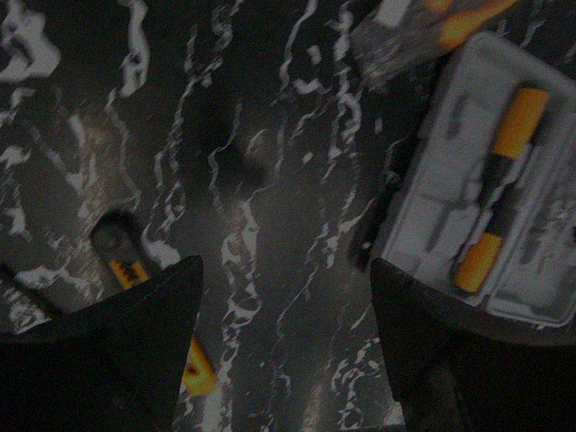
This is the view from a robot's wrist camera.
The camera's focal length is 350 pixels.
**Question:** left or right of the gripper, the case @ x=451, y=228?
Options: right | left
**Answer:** right

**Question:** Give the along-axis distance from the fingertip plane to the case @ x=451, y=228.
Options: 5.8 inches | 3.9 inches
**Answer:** 3.9 inches

